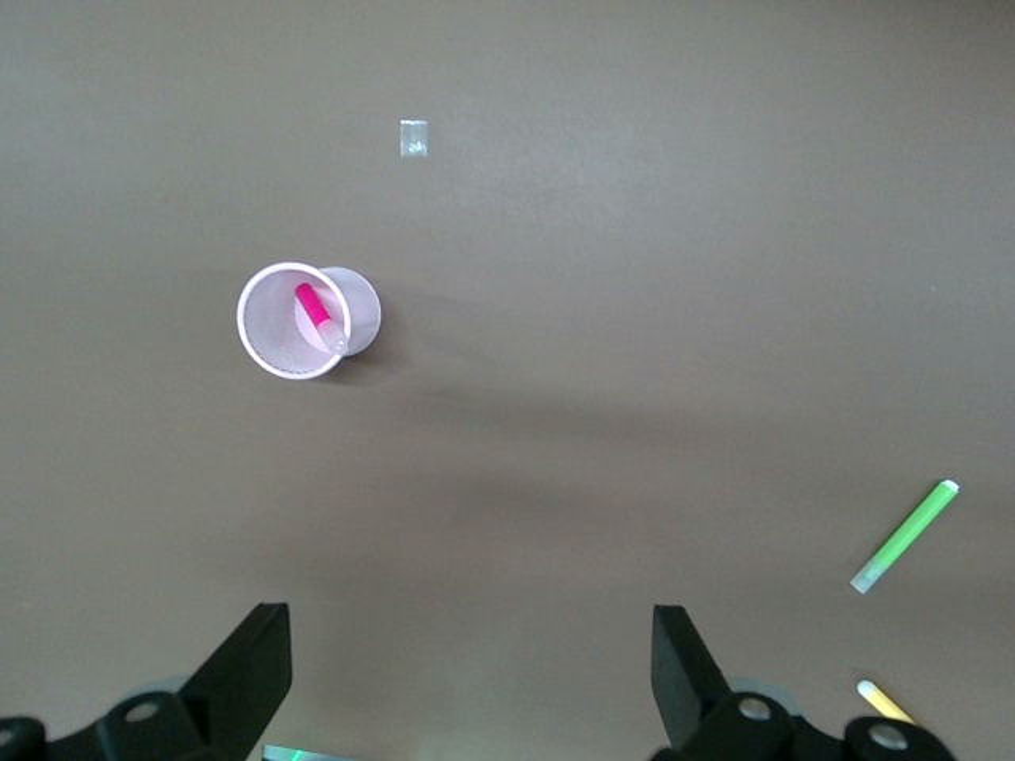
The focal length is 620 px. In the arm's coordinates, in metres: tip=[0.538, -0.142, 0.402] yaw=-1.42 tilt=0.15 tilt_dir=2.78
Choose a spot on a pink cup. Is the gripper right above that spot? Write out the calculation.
Pink cup: pixel (289, 322)
Spot straight below the gripper: (534, 358)
Error right in the image ≈ -0.217 m
Error up in the image ≈ 0.038 m
Image right, in the arm's axes = (cos(yaw), sin(yaw)) = (cos(-1.42), sin(-1.42)) = (0.150, -0.989)
Image up, in the arm's axes = (-sin(yaw), cos(yaw)) = (0.989, 0.150)
Move = error right × image right + error up × image up = -0.217 × (0.150, -0.989) + 0.038 × (0.989, 0.150) = (0.005, 0.220) m
Goal = tip + move = (0.538, -0.142) + (0.005, 0.220) = (0.543, 0.078) m
Length of the move = √(0.005² + 0.220²) = 0.220 m
Lined up (within 0.02 m)? 0.220 ≥ 0.02, so no
